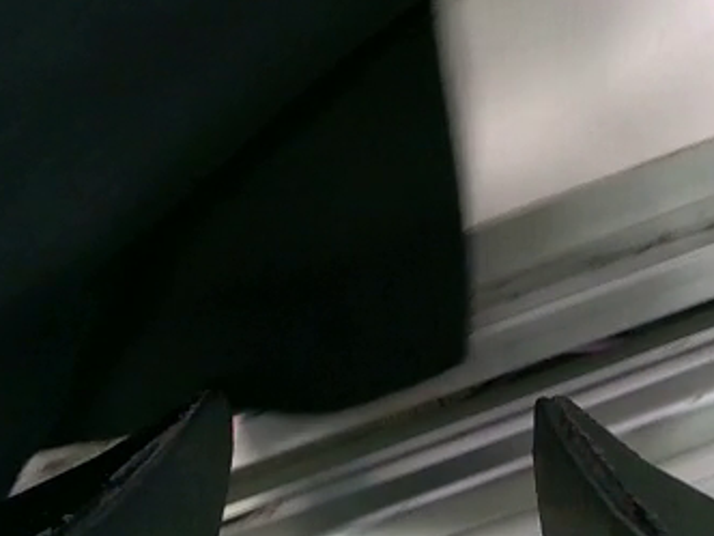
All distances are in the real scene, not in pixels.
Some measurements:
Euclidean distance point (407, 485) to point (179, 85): 3 inches.
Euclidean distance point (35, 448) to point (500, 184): 3 inches.
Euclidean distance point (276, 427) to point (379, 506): 1 inch.
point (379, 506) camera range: 6 inches.
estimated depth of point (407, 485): 6 inches.
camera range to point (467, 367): 6 inches.
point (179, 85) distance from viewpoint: 5 inches.
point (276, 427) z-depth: 6 inches.
